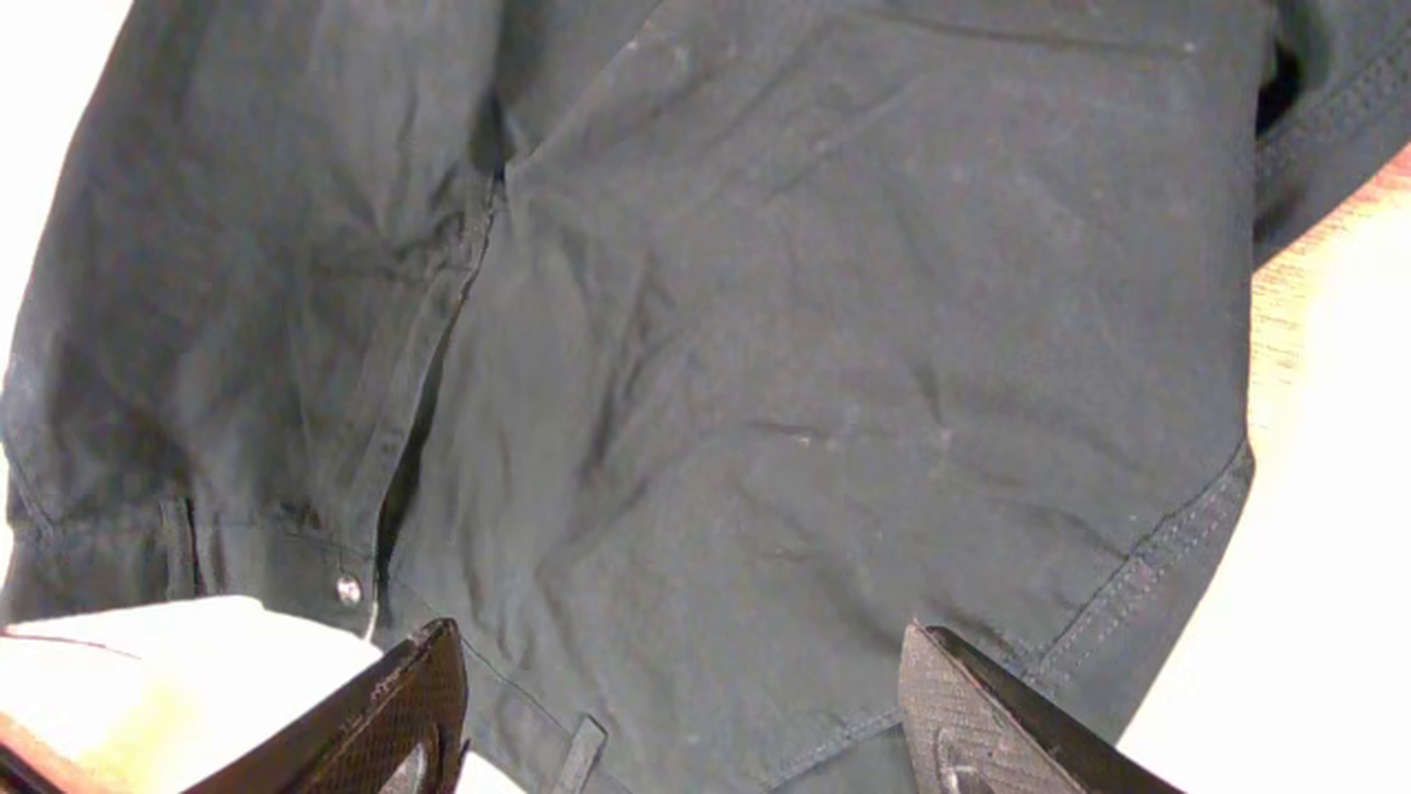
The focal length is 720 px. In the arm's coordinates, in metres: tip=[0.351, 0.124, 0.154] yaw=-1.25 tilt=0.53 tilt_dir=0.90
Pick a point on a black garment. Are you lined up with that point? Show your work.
Black garment: at (653, 331)
Going straight down, the gripper lands at: (843, 498)
Offset right in the image ≈ -0.073 m
Offset up in the image ≈ 0.060 m
Image right, in the arm's axes = (cos(yaw), sin(yaw)) = (cos(-1.25), sin(-1.25)) = (0.315, -0.949)
Image up, in the arm's axes = (-sin(yaw), cos(yaw)) = (0.949, 0.315)
Move = offset right * image right + offset up * image up = -0.073 * (0.315, -0.949) + 0.060 * (0.949, 0.315) = (0.034, 0.088) m
Target = tip + move = (0.351, 0.124) + (0.034, 0.088) = (0.385, 0.212) m
Length of the move = sqrt(0.034^2 + 0.088^2) = 0.094 m
Lined up (within 0.02 m)? 0.094 >= 0.02, so no
